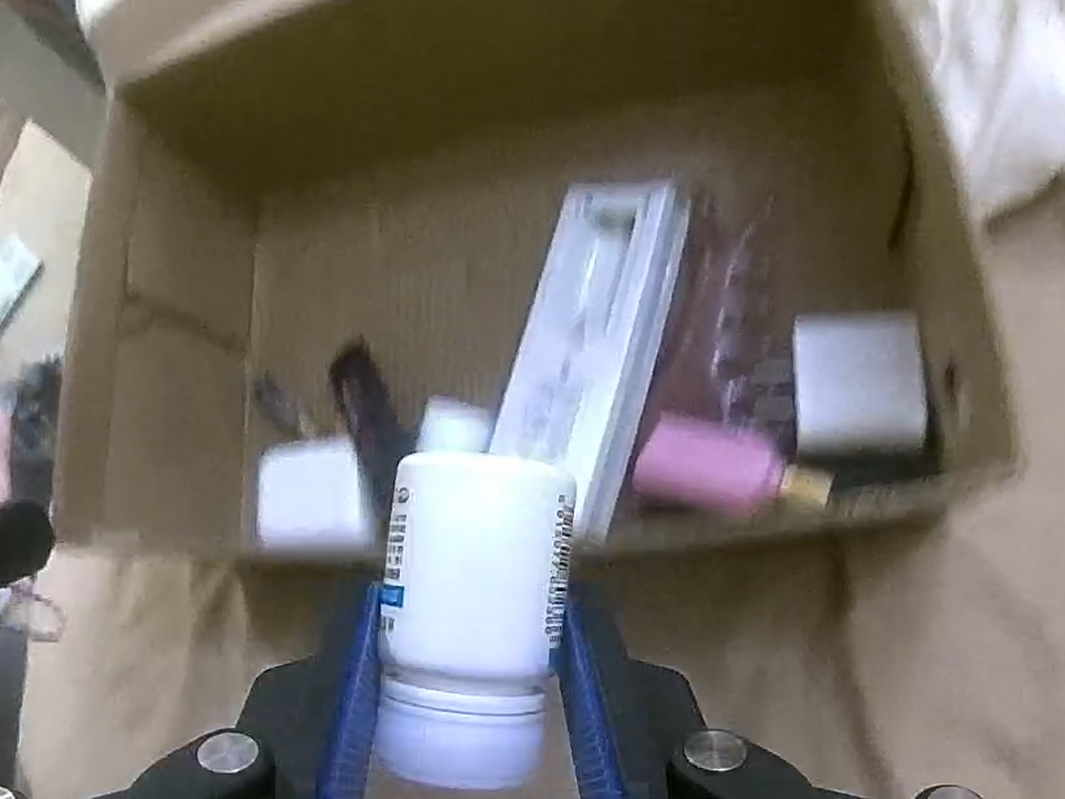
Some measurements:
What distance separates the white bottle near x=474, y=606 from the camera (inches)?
About 4.1 inches.
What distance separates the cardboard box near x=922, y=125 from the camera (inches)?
About 7.0 inches.
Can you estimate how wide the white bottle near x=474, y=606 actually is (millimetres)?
I'd estimate 25 millimetres.
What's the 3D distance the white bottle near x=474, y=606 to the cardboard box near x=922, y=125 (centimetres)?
About 17.0 centimetres.
